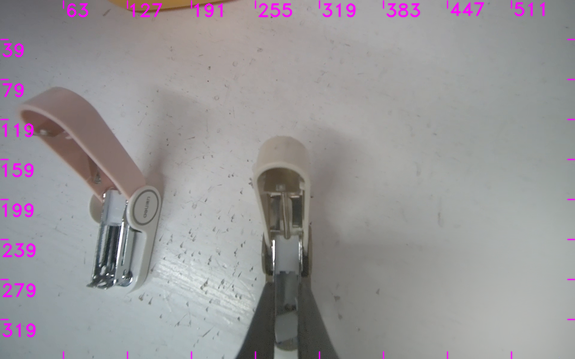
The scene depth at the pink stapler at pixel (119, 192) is 4.9in.
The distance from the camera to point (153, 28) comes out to 6.4in.
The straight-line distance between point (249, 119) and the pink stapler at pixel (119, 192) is 3.6in.
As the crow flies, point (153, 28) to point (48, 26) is 3.7in.
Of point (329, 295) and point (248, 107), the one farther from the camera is point (248, 107).
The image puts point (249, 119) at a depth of 5.8in.
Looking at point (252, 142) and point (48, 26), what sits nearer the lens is point (252, 142).
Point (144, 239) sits 5.1in from the camera.
